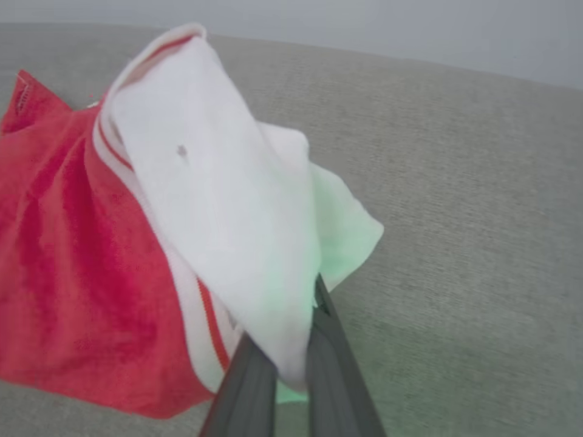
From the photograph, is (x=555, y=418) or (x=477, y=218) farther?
(x=477, y=218)

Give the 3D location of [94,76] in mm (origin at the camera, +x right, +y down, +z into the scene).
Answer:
(-189, -137, 278)

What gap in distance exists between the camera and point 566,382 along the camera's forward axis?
0.14 metres

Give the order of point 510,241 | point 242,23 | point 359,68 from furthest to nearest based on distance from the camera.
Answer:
point 242,23, point 359,68, point 510,241

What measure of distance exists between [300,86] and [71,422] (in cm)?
26.8

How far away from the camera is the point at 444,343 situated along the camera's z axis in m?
0.15

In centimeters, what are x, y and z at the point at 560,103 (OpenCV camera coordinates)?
(21.8, -9.3, 23.6)

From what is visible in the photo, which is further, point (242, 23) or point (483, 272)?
point (242, 23)

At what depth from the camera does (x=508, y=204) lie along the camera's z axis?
185 millimetres

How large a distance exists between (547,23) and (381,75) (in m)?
0.26

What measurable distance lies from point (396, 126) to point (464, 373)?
162mm

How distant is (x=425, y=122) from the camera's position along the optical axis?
0.22m

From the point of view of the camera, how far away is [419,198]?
18.8cm

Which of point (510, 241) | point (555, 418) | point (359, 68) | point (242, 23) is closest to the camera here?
point (555, 418)

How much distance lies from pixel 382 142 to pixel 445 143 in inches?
1.72

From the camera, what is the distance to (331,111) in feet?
0.76

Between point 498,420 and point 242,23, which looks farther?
point 242,23

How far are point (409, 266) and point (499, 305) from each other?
48 mm

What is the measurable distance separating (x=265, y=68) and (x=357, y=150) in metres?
0.12

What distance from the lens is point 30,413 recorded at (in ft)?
0.50

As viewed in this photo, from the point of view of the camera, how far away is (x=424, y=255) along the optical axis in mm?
170

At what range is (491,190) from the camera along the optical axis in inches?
7.48

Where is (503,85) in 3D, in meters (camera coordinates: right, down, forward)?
(0.178, -0.112, 0.248)
